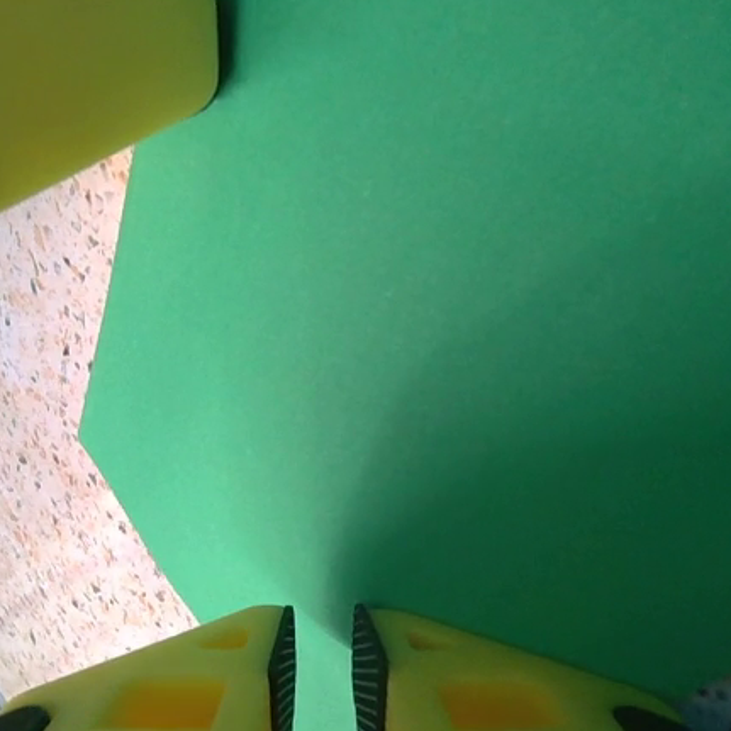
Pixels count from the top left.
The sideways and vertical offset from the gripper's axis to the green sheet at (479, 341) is 0.015 m to the right and 0.047 m up.
